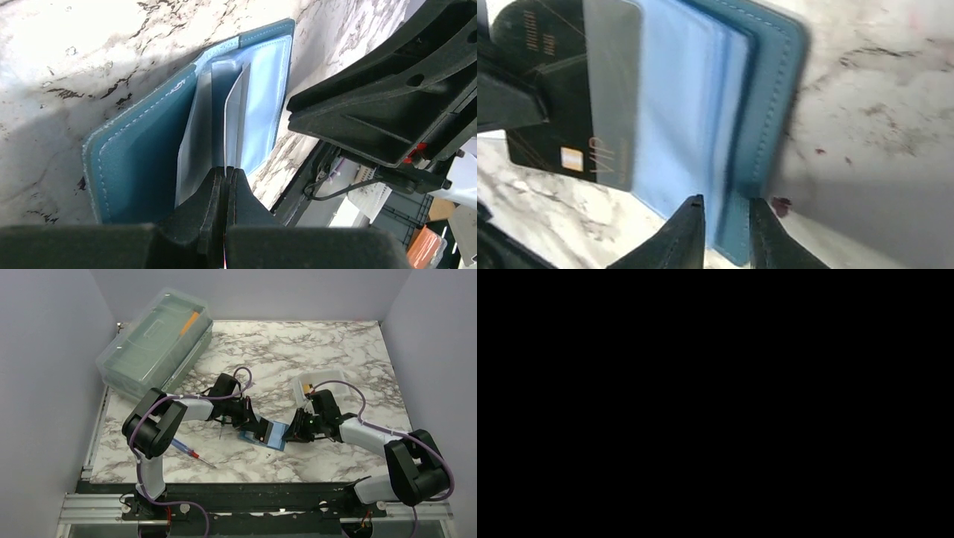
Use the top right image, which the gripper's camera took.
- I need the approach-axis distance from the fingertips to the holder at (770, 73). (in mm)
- roughly 17 mm
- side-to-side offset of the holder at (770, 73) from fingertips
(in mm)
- right: 13 mm
